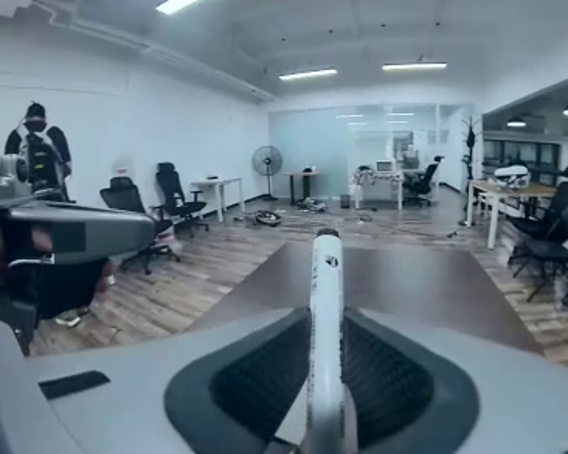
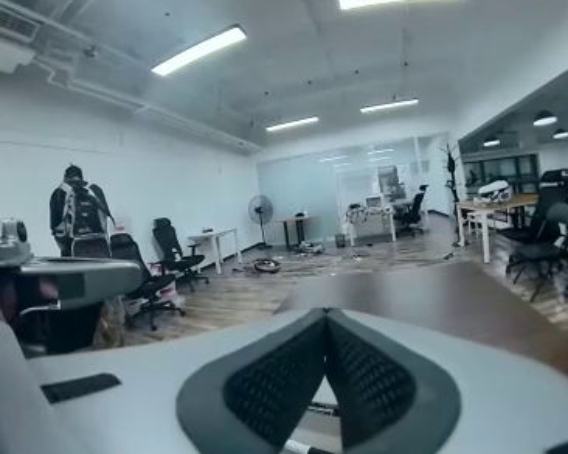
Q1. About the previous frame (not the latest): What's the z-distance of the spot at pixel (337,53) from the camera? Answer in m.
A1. 4.14 metres

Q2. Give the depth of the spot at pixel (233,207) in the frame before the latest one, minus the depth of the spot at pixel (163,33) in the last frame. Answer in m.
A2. 2.72 metres

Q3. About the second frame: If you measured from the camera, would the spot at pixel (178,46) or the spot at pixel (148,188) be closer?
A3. The spot at pixel (178,46)

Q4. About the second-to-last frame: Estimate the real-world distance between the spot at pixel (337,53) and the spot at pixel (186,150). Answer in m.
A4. 3.69 metres

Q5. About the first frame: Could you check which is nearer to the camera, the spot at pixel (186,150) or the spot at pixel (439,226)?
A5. The spot at pixel (439,226)

